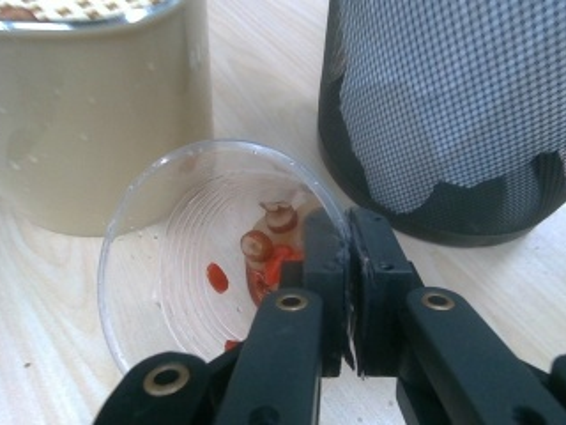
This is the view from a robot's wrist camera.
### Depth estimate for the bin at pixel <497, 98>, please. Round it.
about 17 centimeters

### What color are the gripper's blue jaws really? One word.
Black

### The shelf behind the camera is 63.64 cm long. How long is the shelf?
63.64 cm

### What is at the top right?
A black mesh container

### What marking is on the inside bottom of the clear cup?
Concentric rings

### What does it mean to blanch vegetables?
Boil briefly, then chill quickly

